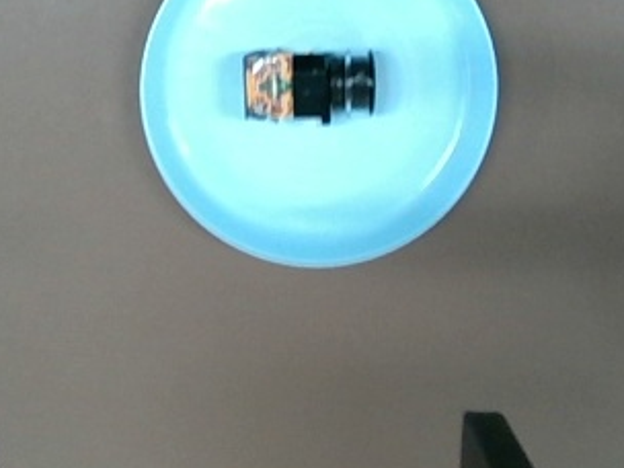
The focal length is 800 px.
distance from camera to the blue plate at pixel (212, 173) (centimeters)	43.5
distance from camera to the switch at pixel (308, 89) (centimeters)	39.9
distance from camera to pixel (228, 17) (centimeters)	41.1
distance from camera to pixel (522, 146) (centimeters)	44.0
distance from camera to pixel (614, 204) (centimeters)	44.9
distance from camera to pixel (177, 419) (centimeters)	48.3
